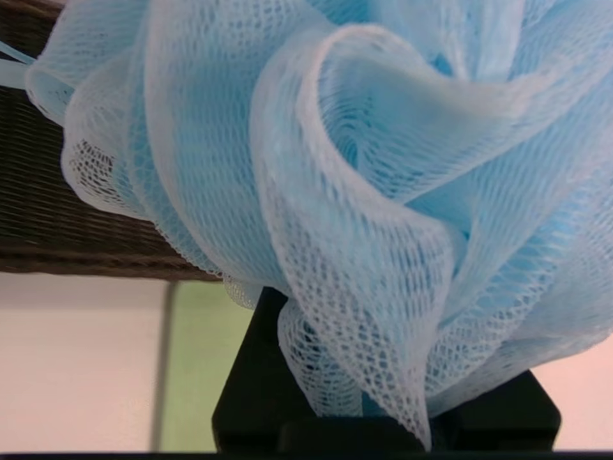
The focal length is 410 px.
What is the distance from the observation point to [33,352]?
1.092ft

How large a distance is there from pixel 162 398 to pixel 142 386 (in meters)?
0.020

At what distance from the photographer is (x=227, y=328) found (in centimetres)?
39.9

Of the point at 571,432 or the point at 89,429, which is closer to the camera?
the point at 89,429

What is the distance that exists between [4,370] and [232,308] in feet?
0.603

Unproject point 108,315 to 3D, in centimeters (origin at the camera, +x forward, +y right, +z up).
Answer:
(36.3, -17.2, -7.5)

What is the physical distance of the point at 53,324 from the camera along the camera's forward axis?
345mm

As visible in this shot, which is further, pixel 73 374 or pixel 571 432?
pixel 571 432

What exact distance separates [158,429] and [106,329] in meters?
0.096

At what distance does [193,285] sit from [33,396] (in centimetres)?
14.9

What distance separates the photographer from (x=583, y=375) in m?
0.583

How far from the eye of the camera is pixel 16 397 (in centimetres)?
31.9

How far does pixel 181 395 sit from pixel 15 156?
0.258 meters

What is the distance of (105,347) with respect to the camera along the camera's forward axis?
0.354 m

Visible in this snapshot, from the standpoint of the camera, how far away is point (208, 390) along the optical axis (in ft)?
1.226

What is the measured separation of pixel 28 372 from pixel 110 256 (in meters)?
0.131

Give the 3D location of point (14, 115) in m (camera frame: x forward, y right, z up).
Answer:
(0.382, -0.265, 0.104)

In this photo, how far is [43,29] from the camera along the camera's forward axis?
0.323m

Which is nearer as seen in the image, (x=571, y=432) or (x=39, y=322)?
(x=39, y=322)

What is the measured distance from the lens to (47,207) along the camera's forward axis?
0.367 m

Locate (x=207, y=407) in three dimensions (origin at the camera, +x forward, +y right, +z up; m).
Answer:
(0.369, -0.088, -0.159)
